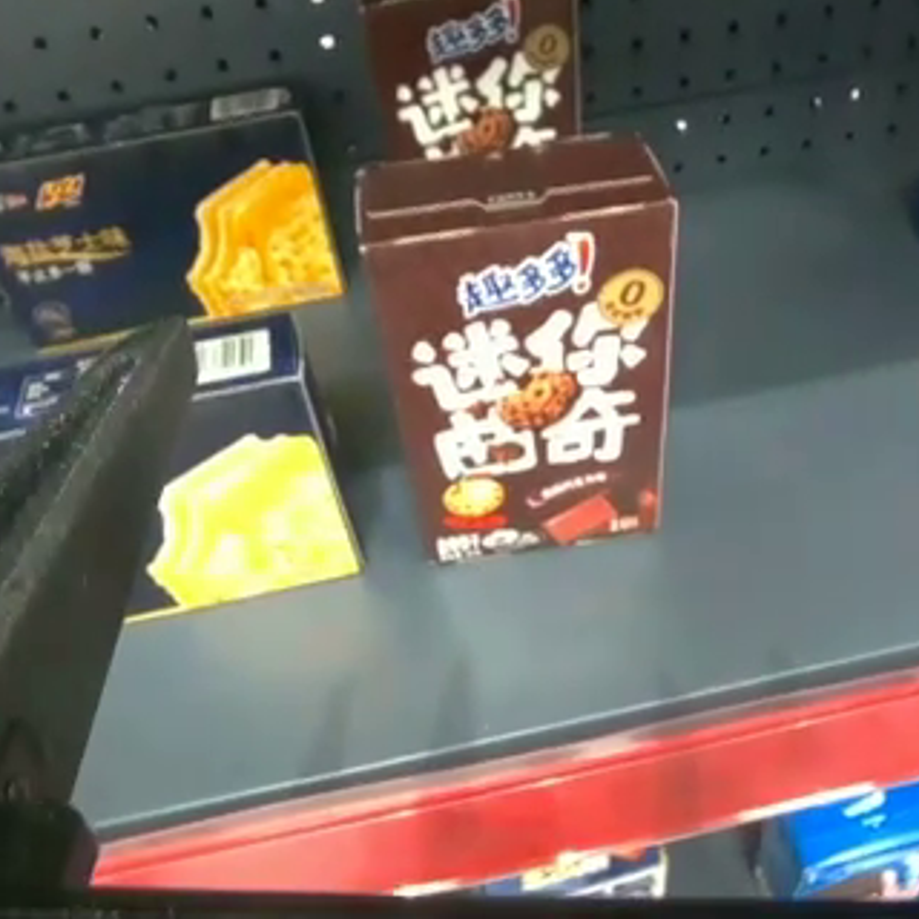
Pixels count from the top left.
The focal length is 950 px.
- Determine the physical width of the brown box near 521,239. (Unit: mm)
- 90 mm.
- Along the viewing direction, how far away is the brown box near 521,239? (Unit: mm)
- 267 mm.
